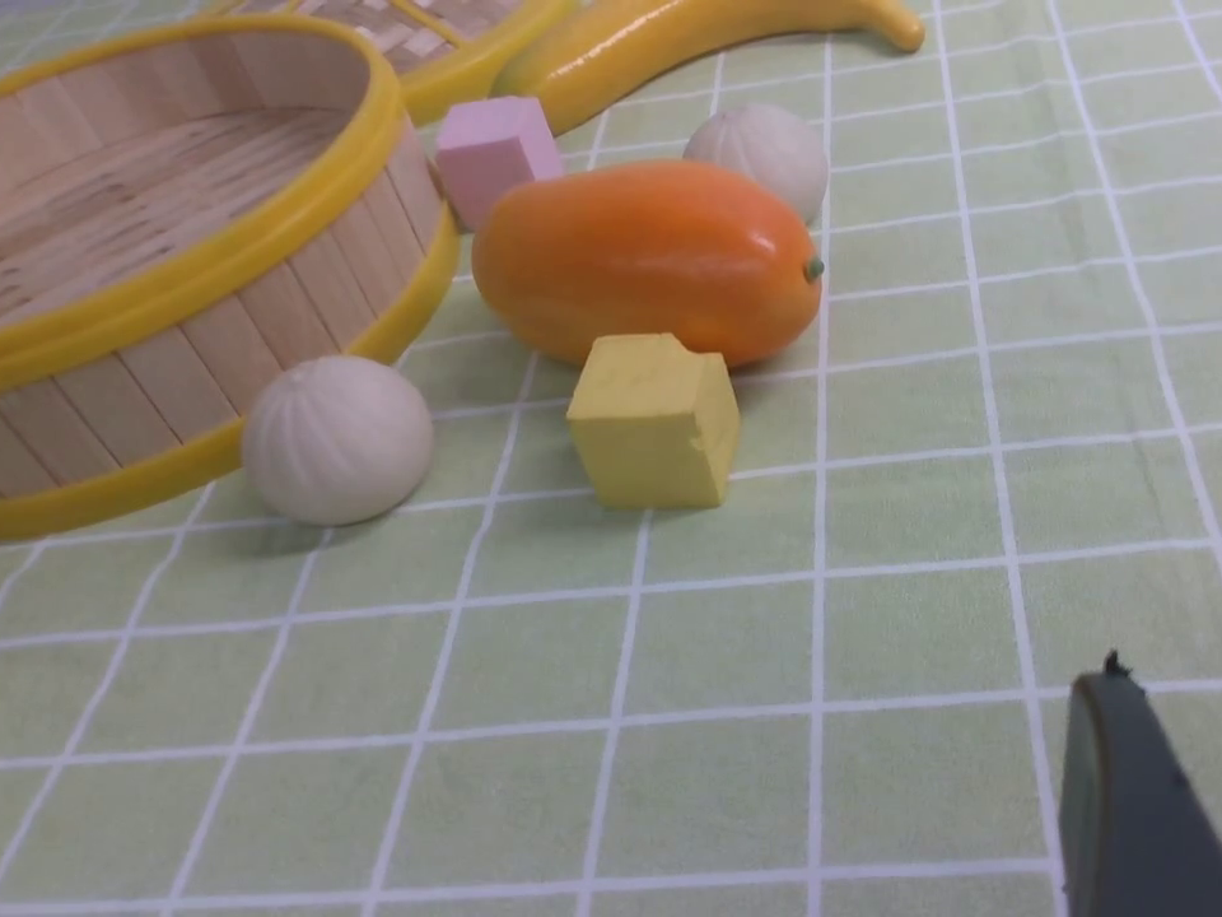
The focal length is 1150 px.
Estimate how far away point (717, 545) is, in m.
0.297
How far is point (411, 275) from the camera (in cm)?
39.7
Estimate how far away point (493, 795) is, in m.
0.259
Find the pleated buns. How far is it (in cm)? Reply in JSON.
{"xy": [339, 438], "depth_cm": 31.6}
